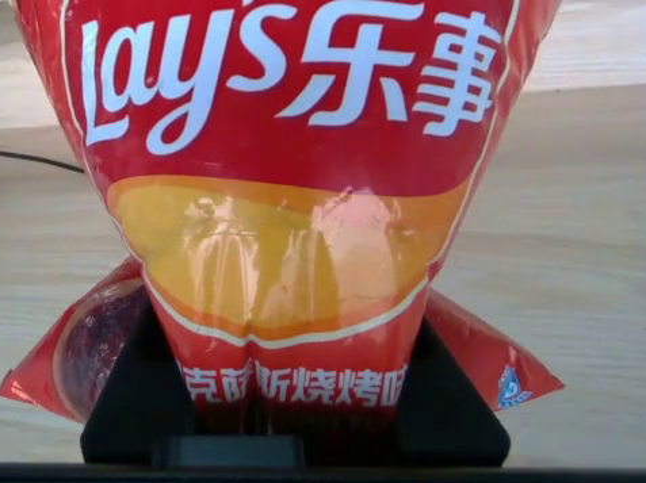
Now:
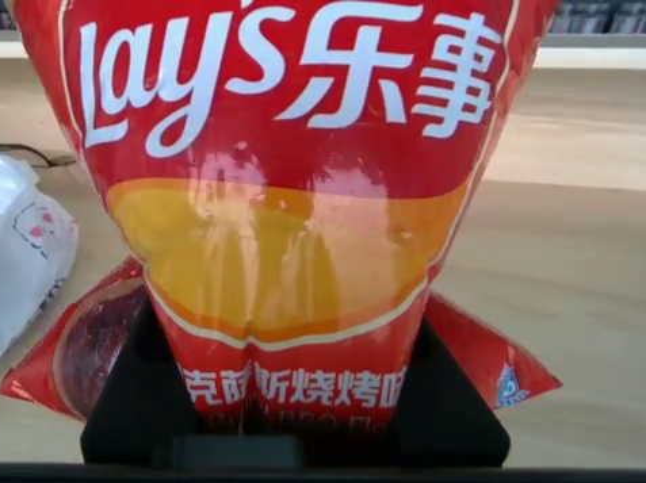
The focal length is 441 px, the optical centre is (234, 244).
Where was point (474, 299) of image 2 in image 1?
[470, 289]
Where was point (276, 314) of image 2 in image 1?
moved
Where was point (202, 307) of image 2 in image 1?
moved
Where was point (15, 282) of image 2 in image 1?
out of view
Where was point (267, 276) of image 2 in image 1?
moved
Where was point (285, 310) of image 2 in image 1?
moved
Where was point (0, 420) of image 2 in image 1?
out of view
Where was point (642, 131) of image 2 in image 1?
out of view
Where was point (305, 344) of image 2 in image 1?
moved
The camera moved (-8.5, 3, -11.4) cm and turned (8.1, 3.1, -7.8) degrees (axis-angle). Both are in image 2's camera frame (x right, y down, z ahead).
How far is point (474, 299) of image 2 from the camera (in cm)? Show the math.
Same point in image 1: (470, 289)
Lens distortion: small
Without the rotation = (470, 289) rotated by (-8.1, -3.1, 7.8) degrees = (434, 382)
Disparity in y = 382 - 299 = 83 px
Pixels from centre = 382 - 244 = 138 px
Depth = (focal length * move down - pixels from centre * move ahead) / disparity = (441 * 3 - 138 * (-11.4)) / 83 = (1323 - (-1573.2)) / 83 = 2896.2 / 83 = 34.9 cm
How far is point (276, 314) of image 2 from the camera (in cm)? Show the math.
Same point in image 1: it moved, so can't triangulate
Depth by eye ~ 6.2 cm
